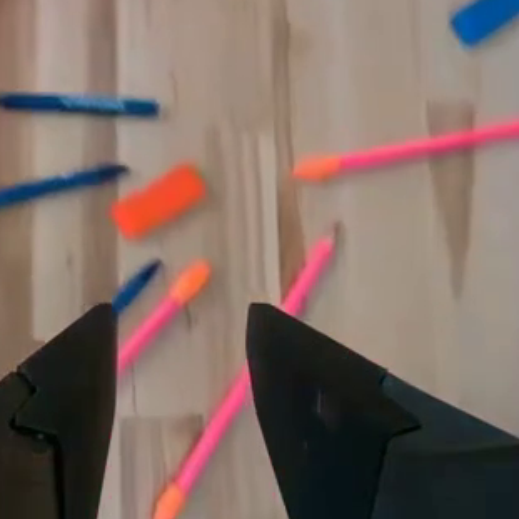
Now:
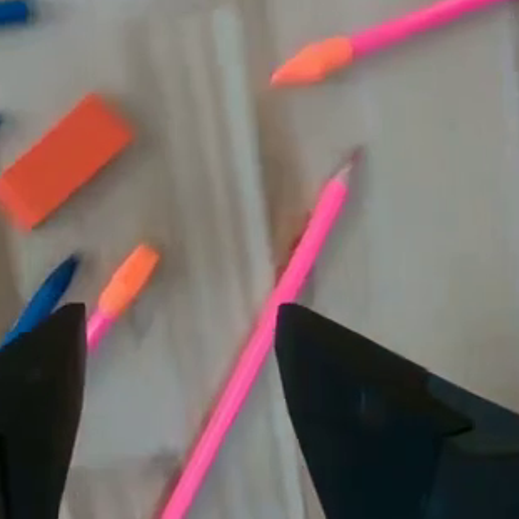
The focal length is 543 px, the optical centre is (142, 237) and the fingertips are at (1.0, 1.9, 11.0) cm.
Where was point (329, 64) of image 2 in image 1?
[326, 170]
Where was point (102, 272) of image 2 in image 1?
[172, 275]
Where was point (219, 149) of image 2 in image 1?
[255, 210]
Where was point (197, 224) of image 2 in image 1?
[236, 255]
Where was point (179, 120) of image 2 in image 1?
[233, 188]
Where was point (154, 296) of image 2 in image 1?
[202, 299]
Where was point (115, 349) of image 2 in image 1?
[172, 331]
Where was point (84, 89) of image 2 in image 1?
[178, 159]
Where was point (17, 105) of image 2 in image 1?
[135, 162]
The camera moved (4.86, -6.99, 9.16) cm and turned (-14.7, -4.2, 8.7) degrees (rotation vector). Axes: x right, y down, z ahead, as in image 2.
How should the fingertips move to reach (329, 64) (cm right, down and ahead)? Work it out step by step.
In image 1: (326, 170)
Lens distortion: small
Without the rotation = (326, 170) rotated by (14.7, 4.2, -8.7) degrees = (363, -18)
Disparity in y = -18 − 64 = -82 px
Pixels from centre = -18 − 237 = -255 px
Depth = (focal length × move down − pixels from centre × move ahead) ÷ disparity = (543 × (-6.99) − (-255) × 9.16) ÷ (-82) = (-3795.57 − (-2335.8)) ÷ (-82) = -1459.77 ÷ (-82) = 17.8 cm
Right of the camera = (x − centre x) × depth ÷ focal length = (329 − 142) × 17.8 ÷ 543 = 6.1 cm
Down from the camera = (y − centre y) × depth ÷ focal length = (64 − 237) × 17.8 ÷ 543 = -5.7 cm
From the fingertips = (right, down, depth) − fingertips = (6.1, -5.7, 17.8) − (1.0, 1.9, 11.0) = (5.1, -7.6, 6.8) cm
Between the fingers? no
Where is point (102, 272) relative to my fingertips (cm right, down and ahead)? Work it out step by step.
In image 1: (172, 275)
Lens distortion: small
Without the rotation = (172, 275) rotated by (14.7, 4.2, -8.7) degrees = (208, 126)
Disparity in y = 126 − 272 = -146 px
Pixels from centre = 126 − 237 = -111 px
Depth = (focal length × move down − pixels from centre × move ahead) ÷ disparity = (543 × (-6.99) − (-111) × 9.16) ÷ (-146) = (-3795.57 − (-1016.76)) ÷ (-146) = -2778.81 ÷ (-146) = 19.0 cm
Right of the camera = (x − centre x) × depth ÷ focal length = (102 − 142) × 19.0 ÷ 543 = -1.4 cm
Down from the camera = (y − centre y) × depth ÷ focal length = (272 − 237) × 19.0 ÷ 543 = 1.2 cm
From the fingertips = (right, down, depth) − fingertips = (-1.4, 1.2, 19.0) − (1.0, 1.9, 11.0) = (-2.4, -0.7, 8.0) cm
Between the fingers? no
